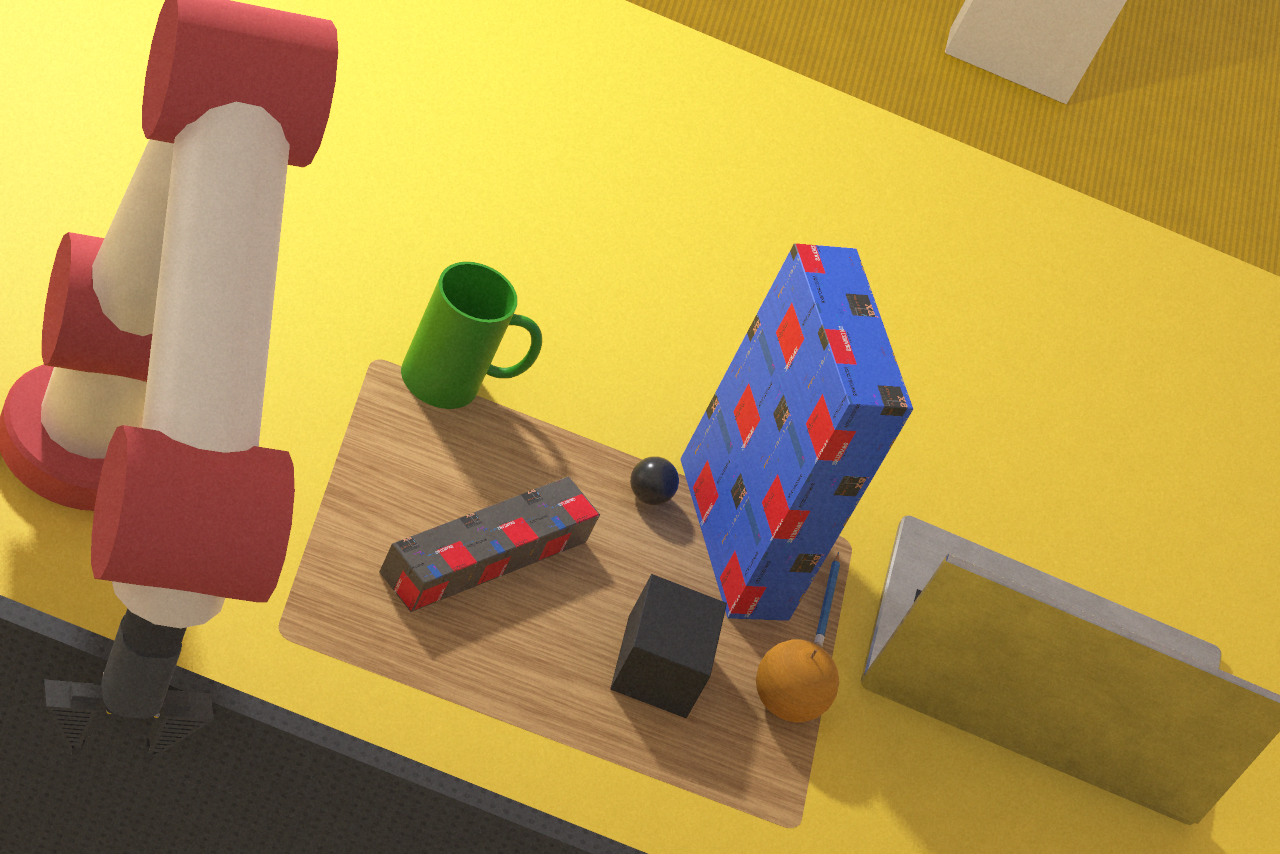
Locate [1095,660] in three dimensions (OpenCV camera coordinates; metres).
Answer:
(0.377, 0.193, 2.938)

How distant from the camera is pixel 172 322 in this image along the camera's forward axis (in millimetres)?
2434

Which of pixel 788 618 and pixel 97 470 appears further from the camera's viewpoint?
pixel 788 618

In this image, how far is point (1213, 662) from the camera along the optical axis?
320.5cm

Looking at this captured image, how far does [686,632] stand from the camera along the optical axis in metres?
2.941

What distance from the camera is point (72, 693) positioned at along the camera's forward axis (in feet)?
8.285

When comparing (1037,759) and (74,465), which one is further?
(1037,759)

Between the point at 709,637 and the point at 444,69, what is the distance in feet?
2.422

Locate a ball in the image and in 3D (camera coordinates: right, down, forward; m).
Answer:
(654, 480), at (0.013, 0.046, 3.081)

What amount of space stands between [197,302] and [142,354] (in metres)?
0.358

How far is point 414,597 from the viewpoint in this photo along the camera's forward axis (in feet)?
9.585

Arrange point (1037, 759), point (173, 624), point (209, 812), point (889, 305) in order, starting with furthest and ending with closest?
1. point (889, 305)
2. point (1037, 759)
3. point (209, 812)
4. point (173, 624)

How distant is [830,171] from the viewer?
3.507 metres

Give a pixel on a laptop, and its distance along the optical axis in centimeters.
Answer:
(1062, 675), 296.4 centimeters

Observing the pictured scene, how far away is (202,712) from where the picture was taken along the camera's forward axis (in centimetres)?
256.0

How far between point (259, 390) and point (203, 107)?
20.5 cm

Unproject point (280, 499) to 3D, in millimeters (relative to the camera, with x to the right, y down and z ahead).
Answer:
(-243, 49, 2396)

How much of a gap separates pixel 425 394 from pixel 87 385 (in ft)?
1.219

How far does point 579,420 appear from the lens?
3.152 metres
